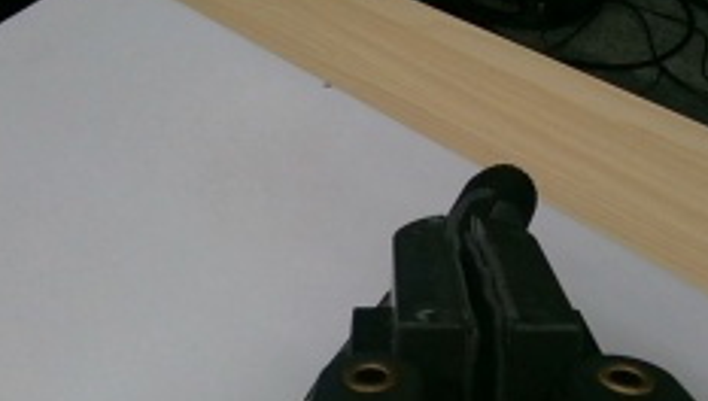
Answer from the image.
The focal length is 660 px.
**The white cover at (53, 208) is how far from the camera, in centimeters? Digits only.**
29.9

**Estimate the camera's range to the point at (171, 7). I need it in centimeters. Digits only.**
38.8

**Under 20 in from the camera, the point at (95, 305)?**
Yes

